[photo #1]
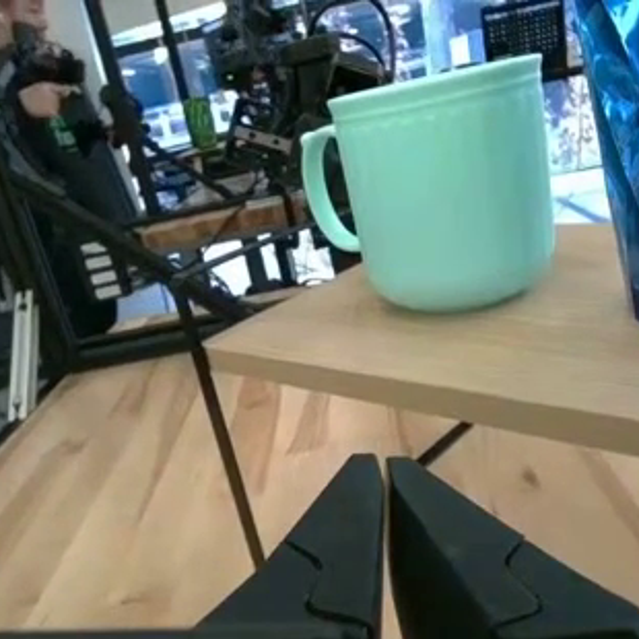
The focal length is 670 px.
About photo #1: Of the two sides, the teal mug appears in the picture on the right.
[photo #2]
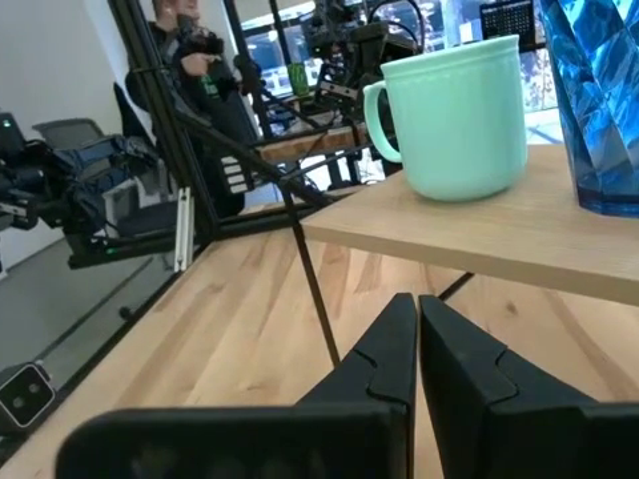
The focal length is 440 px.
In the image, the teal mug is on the right.
